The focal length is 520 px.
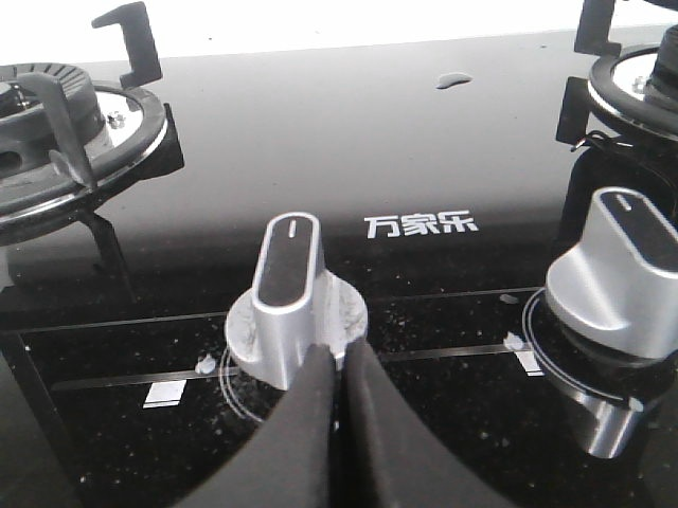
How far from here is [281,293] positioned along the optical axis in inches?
5.13

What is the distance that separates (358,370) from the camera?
0.10 m

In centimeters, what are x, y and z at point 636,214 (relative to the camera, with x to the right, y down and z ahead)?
(8.4, -0.5, 15.0)

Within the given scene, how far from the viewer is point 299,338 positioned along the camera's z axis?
0.13 m

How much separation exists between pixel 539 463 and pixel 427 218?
0.12 meters

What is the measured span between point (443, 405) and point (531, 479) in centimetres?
2.9

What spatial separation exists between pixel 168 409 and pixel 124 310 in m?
0.05

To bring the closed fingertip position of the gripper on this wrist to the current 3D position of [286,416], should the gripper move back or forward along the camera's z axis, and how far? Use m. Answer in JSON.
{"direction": "back", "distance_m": 0.035}

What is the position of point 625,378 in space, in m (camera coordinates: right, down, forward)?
(0.083, 0.042, 0.154)

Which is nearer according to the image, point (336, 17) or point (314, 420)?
point (314, 420)

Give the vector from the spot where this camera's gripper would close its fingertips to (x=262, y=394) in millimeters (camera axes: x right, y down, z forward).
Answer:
(-23, 15, 40)

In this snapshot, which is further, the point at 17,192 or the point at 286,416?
the point at 17,192

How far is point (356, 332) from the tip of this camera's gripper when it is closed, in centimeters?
3.5

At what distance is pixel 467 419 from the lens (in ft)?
0.48

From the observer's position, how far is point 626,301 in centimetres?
14.2

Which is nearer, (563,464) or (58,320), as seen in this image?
(563,464)

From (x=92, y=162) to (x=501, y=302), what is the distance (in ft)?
0.69

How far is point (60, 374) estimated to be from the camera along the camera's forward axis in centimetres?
16.9

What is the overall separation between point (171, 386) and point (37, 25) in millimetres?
496

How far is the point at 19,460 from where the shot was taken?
0.14 meters

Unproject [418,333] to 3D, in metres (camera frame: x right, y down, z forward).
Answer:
(0.026, 0.034, 0.173)

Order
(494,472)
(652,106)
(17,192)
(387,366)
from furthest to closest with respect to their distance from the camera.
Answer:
(652,106) → (17,192) → (387,366) → (494,472)

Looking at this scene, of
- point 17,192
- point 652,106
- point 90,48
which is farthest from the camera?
point 90,48

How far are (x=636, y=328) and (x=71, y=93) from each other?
28.1 cm

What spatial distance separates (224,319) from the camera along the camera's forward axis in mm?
185

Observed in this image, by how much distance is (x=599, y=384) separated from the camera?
153 millimetres

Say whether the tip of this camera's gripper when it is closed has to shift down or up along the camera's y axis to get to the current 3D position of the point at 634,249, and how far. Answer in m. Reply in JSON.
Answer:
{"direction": "up", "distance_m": 0.029}
